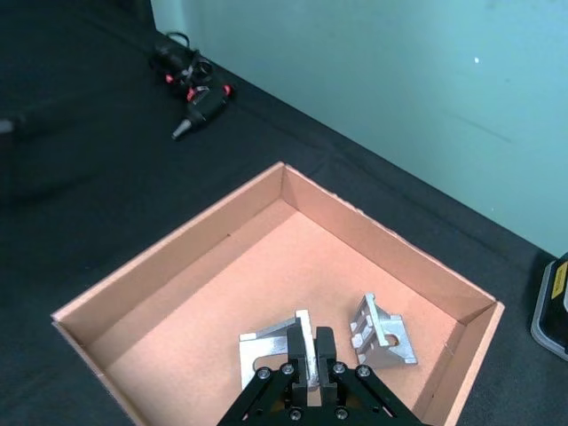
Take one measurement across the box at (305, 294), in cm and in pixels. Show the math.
Actual span ≈ 26.7 cm
Edge pixels: (81, 294), (490, 294)
Apparent span = 490 − 81 = 409 px
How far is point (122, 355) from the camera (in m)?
0.221
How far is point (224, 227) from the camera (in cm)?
28.3
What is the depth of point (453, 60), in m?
0.543
